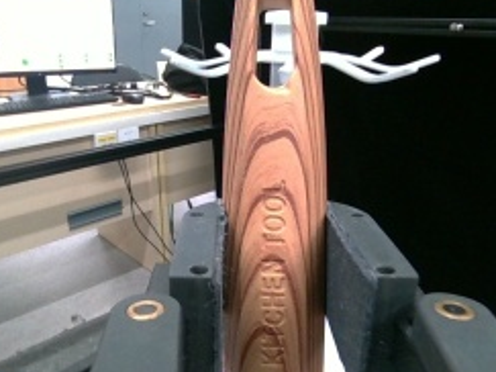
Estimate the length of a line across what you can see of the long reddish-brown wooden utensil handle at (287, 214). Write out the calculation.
True size ≈ 2.2 cm
Opposite edges: (227, 214), (325, 214)
Apparent size = 325 - 227 = 98 px
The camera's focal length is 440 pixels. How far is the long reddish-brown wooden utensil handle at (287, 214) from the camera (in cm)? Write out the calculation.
Depth = focal length × true size / apparent size = 440 × 2.2 / 98 = 9.9 cm
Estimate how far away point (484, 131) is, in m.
1.054
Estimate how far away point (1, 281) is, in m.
1.942
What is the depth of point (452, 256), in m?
1.200
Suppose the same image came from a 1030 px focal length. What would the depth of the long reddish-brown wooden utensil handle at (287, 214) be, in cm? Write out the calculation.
Depth = focal length × true size / apparent size = 1030 × 2.2 / 98 = 23.1 cm
